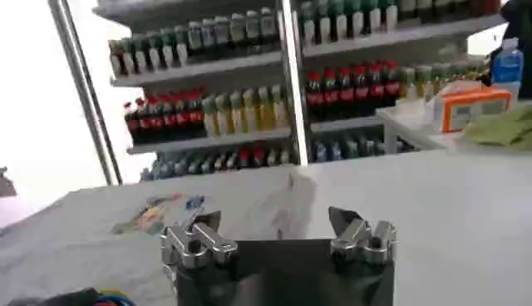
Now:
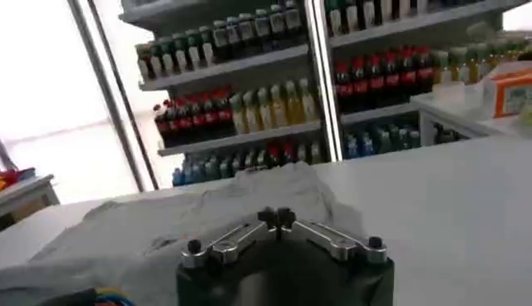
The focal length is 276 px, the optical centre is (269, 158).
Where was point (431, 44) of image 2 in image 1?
[401, 61]
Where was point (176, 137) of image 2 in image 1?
[146, 136]
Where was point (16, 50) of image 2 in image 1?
out of view
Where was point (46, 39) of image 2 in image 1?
[17, 27]
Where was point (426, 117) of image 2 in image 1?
[390, 130]
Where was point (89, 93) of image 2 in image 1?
[61, 86]
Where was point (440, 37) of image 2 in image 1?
[410, 55]
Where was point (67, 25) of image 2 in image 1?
[41, 14]
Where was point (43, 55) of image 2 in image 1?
[13, 43]
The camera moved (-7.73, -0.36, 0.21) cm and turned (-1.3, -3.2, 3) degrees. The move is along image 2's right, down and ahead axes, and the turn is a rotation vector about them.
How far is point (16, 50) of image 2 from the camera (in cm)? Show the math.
Same point in image 1: out of view, so can't triangulate
Estimated depth ≈ 211.2 cm
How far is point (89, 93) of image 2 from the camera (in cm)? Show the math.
Same point in image 1: (61, 86)
Lens distortion: small
Without the rotation = (61, 86) rotated by (1.3, 3.2, -3) degrees = (80, 93)
Shift in x = 80 - 89 = -9 px, too small to triangulate
Estimated depth ≈ 215.3 cm
